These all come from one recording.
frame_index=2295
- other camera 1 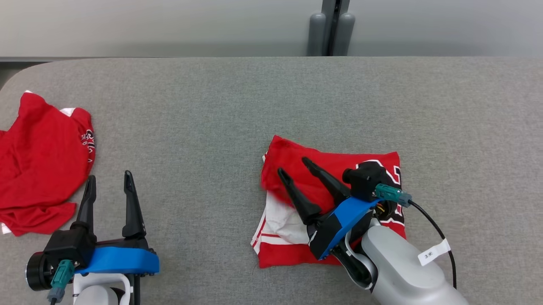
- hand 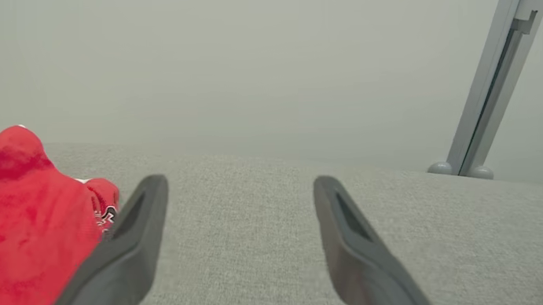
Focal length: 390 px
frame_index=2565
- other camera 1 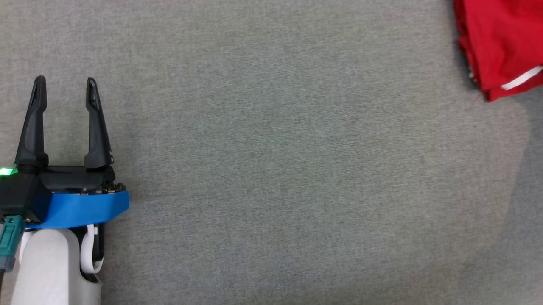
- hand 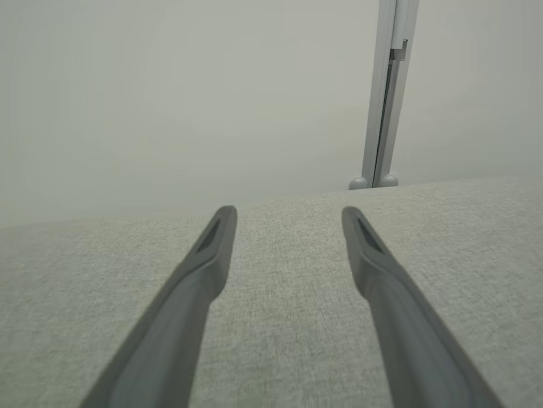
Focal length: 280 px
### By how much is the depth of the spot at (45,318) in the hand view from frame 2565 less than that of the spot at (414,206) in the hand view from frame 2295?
17.9 cm.

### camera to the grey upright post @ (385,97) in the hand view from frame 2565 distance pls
52.6 cm.

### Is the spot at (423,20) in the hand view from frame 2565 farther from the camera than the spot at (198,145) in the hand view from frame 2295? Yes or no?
No.

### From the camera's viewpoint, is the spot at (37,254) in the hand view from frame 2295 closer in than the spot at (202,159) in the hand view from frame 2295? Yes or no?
Yes.

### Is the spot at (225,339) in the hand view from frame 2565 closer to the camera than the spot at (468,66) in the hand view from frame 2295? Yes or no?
Yes.

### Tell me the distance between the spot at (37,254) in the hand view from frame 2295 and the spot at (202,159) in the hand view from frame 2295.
20.0 cm.

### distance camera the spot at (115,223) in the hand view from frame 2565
26.5 cm.

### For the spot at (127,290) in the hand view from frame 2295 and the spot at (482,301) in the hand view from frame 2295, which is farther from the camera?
The spot at (482,301) in the hand view from frame 2295.

